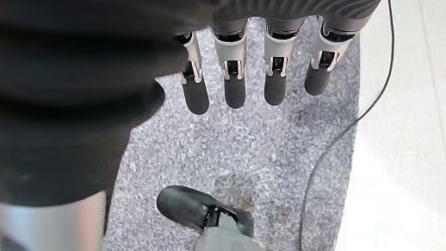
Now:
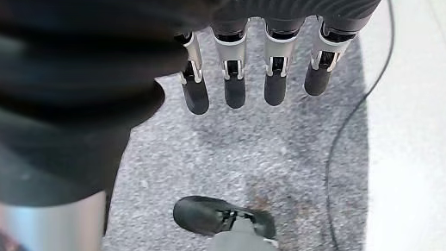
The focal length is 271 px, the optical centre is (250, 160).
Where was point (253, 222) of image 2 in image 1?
[236, 221]
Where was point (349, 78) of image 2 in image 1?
[344, 101]
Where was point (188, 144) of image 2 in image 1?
[183, 135]
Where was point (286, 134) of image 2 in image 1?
[278, 142]
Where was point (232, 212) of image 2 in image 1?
[217, 208]
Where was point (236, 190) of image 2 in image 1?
[222, 187]
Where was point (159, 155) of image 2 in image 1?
[152, 141]
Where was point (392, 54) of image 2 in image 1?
[386, 86]
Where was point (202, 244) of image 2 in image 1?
[180, 234]
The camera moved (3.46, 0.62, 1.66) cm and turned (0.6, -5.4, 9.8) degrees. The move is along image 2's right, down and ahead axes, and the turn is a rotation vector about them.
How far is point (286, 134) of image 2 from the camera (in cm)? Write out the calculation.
Same point in image 1: (278, 142)
Lens distortion: small
Corrected for the turn = (278, 142) rotated by (-0.6, 5.4, -9.8) degrees = (301, 138)
Parallax in x = 301 - 286 = 15 px
Pixels from centre = 301 - 250 = 51 px
Depth = (focal length × move right - pixels from centre × move ahead) / parallax = (271 × 3.46 - 51 × 1.66) / 15 = (937.66 - 84.66) / 15 = 853 / 15 = 56.9 cm
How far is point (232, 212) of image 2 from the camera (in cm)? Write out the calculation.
Same point in image 1: (217, 208)
Lens distortion: small
Corrected for the turn = (217, 208) rotated by (-0.6, 5.4, -9.8) degrees = (251, 213)
Parallax in x = 251 - 232 = 19 px
Pixels from centre = 251 - 250 = 1 px
Depth = (focal length × move right - pixels from centre × move ahead) / parallax = (271 × 3.46 - 1 × 1.66) / 19 = (937.66 - 1.66) / 19 = 936 / 19 = 49.3 cm
